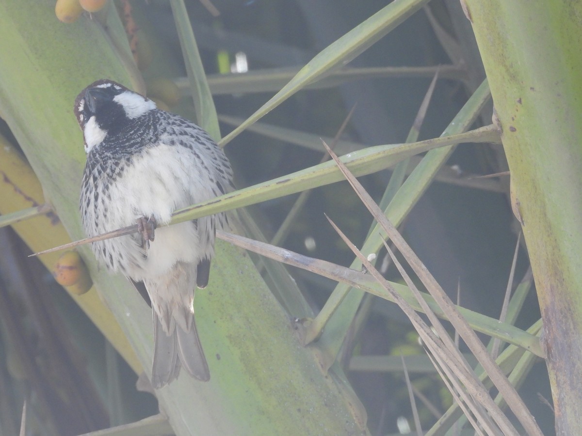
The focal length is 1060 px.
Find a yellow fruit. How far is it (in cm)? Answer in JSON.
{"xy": [72, 273], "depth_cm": 47.4}
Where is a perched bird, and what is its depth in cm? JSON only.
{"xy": [149, 195], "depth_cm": 47.7}
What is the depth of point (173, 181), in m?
0.481
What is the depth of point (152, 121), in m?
0.517
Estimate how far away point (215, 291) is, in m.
0.460
